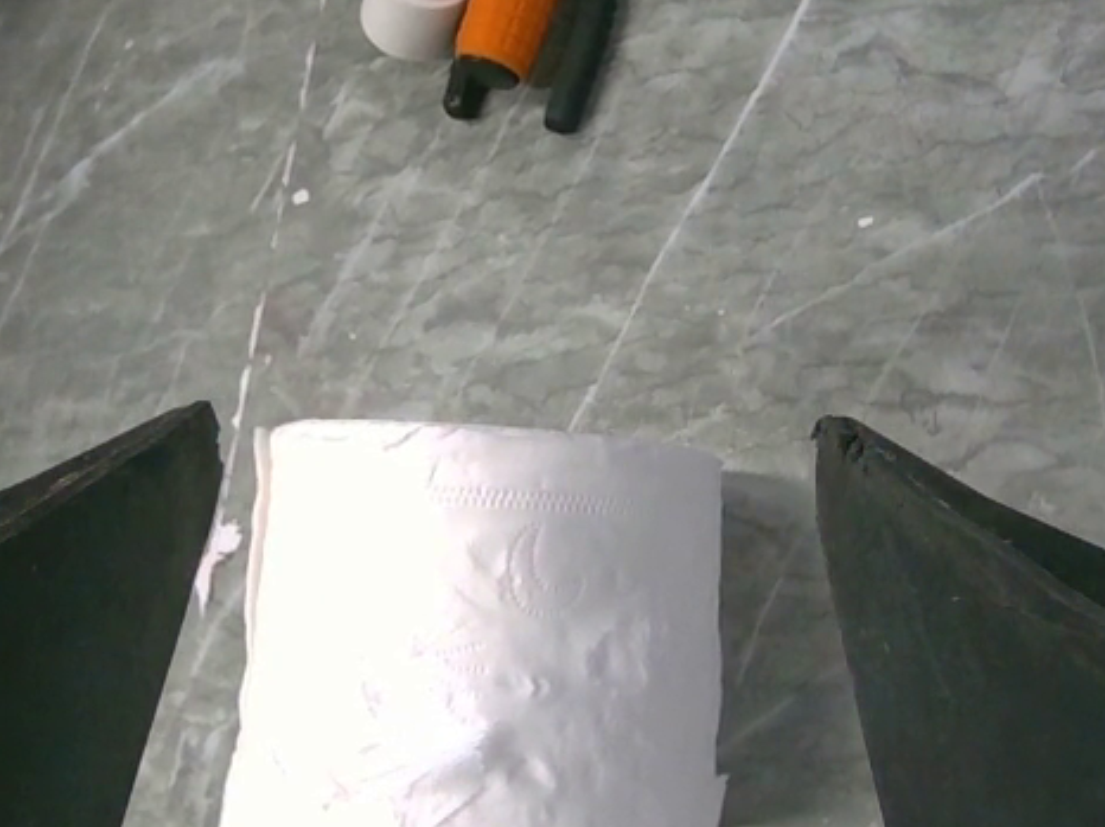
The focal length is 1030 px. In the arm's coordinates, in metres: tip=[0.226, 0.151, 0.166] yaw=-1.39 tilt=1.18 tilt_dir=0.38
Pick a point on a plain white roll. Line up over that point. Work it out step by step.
Plain white roll: at (475, 738)
Where the gripper would land: (719, 491)
Error right in the image ≈ -0.035 m
Error up in the image ≈ -0.049 m
Image right, in the arm's axes = (cos(yaw), sin(yaw)) = (cos(-1.39), sin(-1.39)) = (0.180, -0.984)
Image up, in the arm's axes = (-sin(yaw), cos(yaw)) = (0.984, 0.180)
Move = error right × image right + error up × image up = -0.035 × (0.180, -0.984) + (-0.049) × (0.984, 0.180) = (-0.055, 0.026) m
New position = tip + move = (0.226, 0.151) + (-0.055, 0.026) = (0.171, 0.177) m
Distance to move = √((-0.055)² + 0.026²) = 0.061 m
Lined up before the move (within 0.02 m)? 0.061 ≥ 0.02, so no
